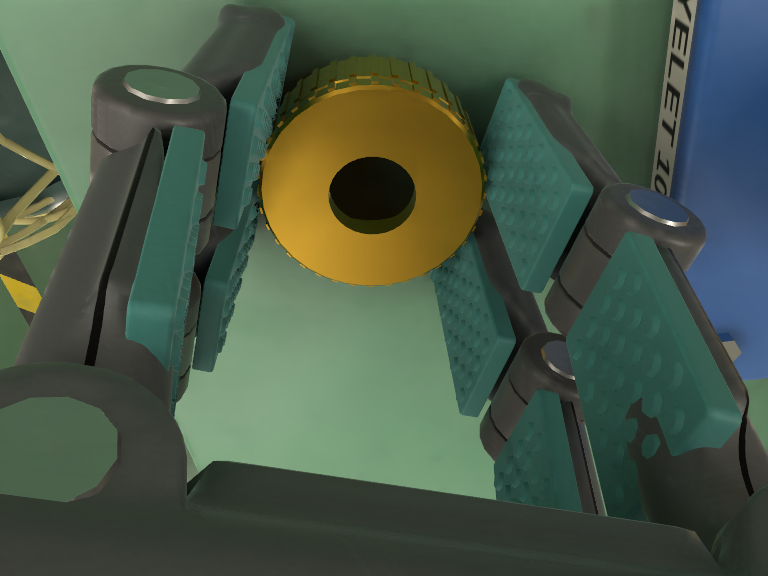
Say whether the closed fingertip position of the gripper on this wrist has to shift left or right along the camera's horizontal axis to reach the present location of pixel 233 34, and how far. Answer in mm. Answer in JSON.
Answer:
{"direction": "left", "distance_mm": 22}

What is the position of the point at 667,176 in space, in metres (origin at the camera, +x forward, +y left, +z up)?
(0.138, -0.059, 0.023)

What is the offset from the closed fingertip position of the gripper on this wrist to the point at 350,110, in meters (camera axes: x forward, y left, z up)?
(-0.009, 0.004, 0.015)

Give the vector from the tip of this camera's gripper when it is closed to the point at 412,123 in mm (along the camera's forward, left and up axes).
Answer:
(-8, -7, 13)

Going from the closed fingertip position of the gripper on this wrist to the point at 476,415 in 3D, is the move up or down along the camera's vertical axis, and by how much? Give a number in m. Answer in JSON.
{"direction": "down", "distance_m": 0.040}

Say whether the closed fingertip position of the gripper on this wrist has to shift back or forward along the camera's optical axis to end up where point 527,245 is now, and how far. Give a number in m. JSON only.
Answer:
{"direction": "back", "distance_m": 0.022}

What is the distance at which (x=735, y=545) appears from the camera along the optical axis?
5.0cm

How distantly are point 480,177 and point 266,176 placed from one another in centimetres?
4.1

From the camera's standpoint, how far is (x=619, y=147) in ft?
0.473

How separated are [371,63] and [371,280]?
0.144 feet

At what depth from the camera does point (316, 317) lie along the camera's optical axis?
169 millimetres

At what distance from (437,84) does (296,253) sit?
4.4 centimetres

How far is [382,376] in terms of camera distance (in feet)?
0.599

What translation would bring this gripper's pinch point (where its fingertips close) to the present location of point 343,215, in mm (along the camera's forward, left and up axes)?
(7, 6, -2)

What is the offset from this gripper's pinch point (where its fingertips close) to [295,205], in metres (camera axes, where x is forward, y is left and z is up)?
(0.002, 0.015, 0.000)

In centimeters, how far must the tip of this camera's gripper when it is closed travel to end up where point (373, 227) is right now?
0.9

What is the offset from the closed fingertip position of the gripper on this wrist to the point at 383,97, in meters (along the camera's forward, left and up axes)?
(-0.011, -0.002, 0.017)

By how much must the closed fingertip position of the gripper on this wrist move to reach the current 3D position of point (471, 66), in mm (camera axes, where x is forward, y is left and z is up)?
(4, -20, 28)

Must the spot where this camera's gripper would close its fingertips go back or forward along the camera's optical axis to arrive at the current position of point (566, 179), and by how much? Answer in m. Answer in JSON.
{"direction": "back", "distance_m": 0.030}

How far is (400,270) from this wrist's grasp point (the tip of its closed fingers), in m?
0.018
